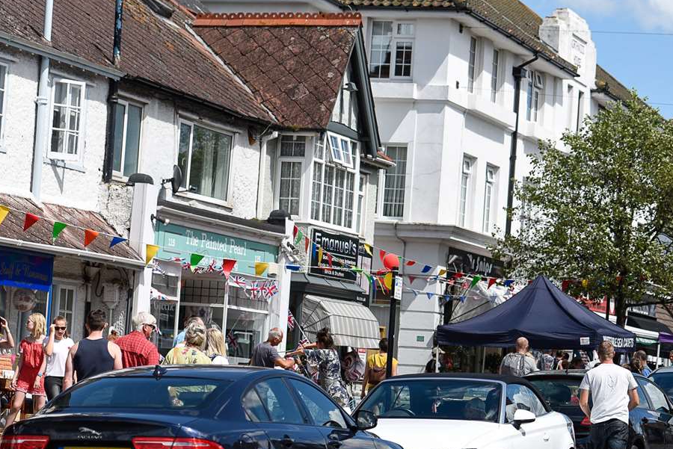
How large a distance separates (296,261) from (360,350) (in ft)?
13.6

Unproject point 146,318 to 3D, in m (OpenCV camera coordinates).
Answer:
(-2.28, 1.13, 18.48)

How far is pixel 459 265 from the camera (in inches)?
1603

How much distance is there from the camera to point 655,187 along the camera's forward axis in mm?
34645

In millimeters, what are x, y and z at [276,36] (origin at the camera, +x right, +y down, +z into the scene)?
(-1330, -4167, 34348)

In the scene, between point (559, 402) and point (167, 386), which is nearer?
point (167, 386)

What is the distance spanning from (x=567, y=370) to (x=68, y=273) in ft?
32.5

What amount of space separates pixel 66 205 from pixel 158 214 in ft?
7.39

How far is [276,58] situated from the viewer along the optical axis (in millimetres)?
33796

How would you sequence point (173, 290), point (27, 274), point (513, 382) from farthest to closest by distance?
point (173, 290), point (27, 274), point (513, 382)

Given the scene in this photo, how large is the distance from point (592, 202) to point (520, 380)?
64.9 feet

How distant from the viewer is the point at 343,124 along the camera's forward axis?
34.0 metres

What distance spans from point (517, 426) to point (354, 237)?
20.1m

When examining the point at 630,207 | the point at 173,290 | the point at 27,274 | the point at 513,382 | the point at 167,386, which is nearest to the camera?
the point at 167,386

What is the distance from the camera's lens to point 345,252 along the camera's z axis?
34.5 meters

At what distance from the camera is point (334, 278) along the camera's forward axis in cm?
3409

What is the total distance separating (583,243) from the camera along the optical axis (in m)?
34.6

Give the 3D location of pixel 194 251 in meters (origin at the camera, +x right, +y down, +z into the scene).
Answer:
(-2.65, 0.51, 28.90)

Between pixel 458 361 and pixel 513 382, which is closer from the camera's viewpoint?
pixel 513 382

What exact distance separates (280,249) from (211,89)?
3731 mm

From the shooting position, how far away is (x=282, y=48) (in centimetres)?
3402

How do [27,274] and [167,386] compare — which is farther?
[27,274]

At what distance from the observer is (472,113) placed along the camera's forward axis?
135 ft
